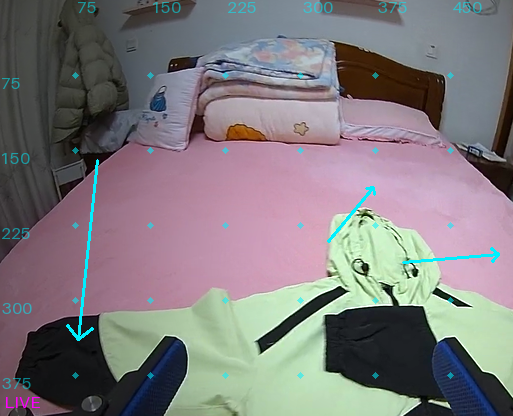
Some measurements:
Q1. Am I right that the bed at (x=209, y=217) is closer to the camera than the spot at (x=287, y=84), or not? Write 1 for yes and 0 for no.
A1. 1

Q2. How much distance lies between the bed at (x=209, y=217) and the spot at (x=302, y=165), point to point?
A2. Around 48 centimetres.

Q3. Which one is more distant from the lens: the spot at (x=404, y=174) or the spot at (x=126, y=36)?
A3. The spot at (x=126, y=36).

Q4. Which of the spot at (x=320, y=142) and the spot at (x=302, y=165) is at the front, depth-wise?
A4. The spot at (x=302, y=165).

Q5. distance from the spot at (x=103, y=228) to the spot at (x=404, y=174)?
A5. Around 106 centimetres.

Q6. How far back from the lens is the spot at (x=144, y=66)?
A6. Around 192 centimetres.

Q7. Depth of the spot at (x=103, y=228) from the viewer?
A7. Around 76 centimetres.

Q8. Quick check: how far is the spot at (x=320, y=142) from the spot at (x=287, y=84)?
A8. Around 31 centimetres.

